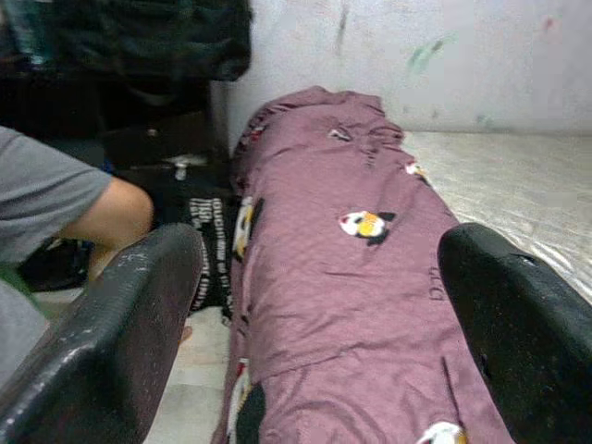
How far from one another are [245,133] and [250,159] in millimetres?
198

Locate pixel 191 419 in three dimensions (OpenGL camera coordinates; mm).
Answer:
(-240, -447, -843)

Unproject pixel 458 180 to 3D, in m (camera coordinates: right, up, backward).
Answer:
(0.451, 0.113, -1.051)

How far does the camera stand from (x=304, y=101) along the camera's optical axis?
4.139 ft

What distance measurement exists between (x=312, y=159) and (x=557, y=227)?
60.9 cm

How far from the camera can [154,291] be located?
0.237ft

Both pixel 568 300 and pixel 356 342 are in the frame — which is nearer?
pixel 568 300

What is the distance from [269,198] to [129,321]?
2.754ft

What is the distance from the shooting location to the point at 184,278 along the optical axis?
0.093 meters

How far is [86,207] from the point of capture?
680 millimetres

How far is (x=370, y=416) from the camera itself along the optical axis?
430 mm

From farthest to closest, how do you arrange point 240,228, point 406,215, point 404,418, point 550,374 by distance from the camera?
point 240,228
point 406,215
point 404,418
point 550,374

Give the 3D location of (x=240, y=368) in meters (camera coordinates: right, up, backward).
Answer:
(-0.101, -0.264, -0.671)

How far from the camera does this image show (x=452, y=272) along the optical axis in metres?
0.096

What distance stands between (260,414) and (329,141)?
31.61 inches

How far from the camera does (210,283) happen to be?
1.099 meters

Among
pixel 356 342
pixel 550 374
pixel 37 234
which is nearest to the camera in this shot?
pixel 550 374

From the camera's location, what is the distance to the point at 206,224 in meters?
1.078

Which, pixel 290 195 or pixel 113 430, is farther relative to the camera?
pixel 290 195

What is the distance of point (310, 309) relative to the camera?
58.5 centimetres

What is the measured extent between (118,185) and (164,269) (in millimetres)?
735

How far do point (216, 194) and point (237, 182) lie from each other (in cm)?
15.2

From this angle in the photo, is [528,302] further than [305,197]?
No
